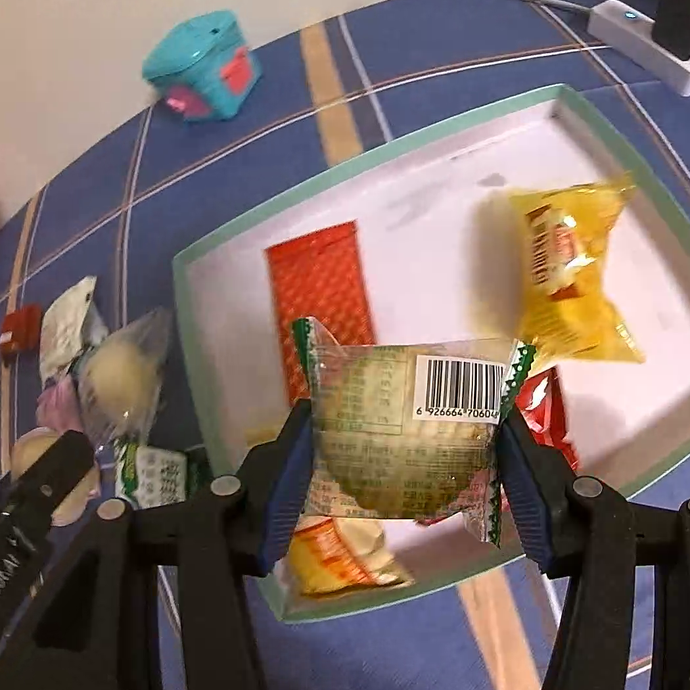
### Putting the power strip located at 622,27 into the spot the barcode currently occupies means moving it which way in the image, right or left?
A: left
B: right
A: left

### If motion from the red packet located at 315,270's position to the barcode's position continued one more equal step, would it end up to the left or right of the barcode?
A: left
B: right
B: right

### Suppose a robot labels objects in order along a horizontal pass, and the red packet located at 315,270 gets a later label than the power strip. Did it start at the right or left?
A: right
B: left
A: right

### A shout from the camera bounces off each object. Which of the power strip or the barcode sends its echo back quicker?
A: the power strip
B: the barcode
B: the barcode

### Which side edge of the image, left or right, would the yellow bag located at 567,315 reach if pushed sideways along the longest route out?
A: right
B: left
B: left

